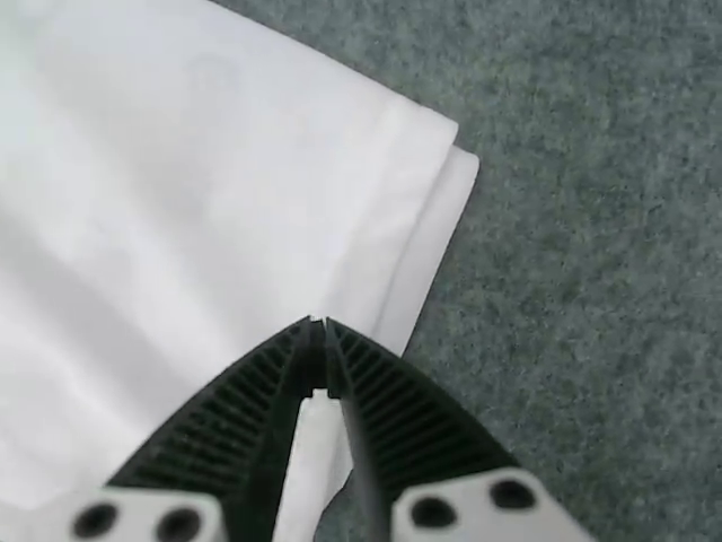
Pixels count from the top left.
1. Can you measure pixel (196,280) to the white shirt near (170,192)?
2.4 cm
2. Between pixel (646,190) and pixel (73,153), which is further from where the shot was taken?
Pixel (646,190)
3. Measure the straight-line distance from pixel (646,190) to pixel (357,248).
9.1 cm
